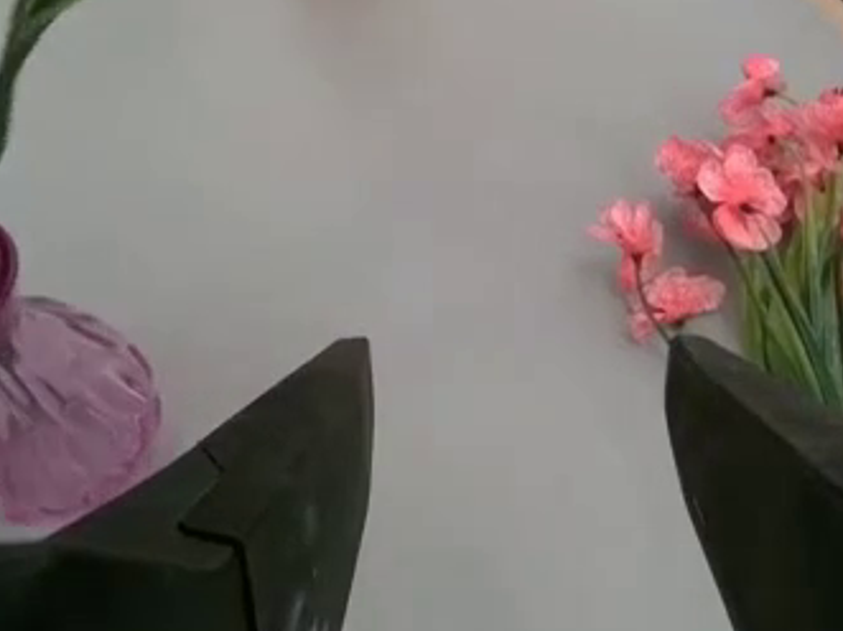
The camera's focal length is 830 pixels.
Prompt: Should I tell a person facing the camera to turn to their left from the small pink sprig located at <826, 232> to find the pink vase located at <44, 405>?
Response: No.

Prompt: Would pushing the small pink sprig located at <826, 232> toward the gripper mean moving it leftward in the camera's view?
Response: Yes.

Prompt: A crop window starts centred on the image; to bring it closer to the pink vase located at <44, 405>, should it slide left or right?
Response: Left.

